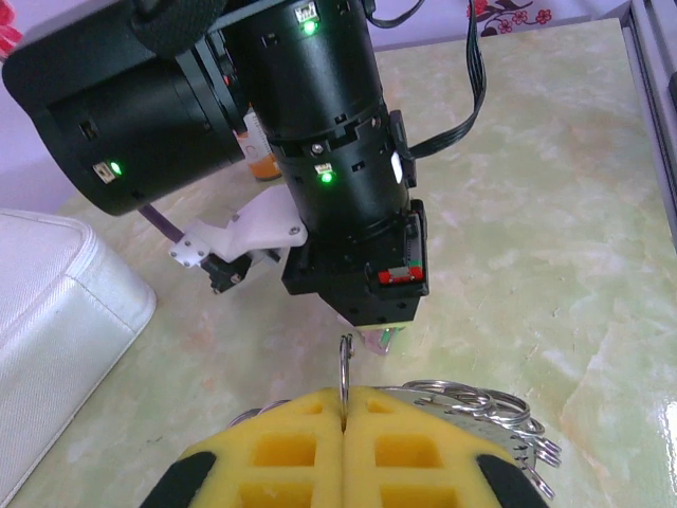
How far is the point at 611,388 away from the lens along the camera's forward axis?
0.782ft

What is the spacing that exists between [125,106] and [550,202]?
32.4cm

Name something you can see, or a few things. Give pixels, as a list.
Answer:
- thin ring [344,365]

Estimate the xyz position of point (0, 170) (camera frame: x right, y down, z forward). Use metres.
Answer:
(-0.445, -0.109, 0.542)

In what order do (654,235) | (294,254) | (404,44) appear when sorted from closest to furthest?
(294,254), (654,235), (404,44)

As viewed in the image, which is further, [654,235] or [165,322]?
[165,322]

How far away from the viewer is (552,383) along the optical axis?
0.249m

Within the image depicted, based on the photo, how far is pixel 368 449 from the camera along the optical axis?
0.066 m

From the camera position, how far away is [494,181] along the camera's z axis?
0.381m

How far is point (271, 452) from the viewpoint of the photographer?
0.072 metres

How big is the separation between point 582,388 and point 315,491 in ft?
0.796

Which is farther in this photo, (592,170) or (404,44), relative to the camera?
(404,44)

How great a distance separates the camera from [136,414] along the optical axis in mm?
316

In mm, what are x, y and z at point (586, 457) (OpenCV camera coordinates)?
(132, 109, 219)

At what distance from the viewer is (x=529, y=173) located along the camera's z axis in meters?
0.376

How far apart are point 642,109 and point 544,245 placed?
0.654ft

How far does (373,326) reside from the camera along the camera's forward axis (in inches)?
9.94

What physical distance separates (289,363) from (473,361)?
13.1 cm
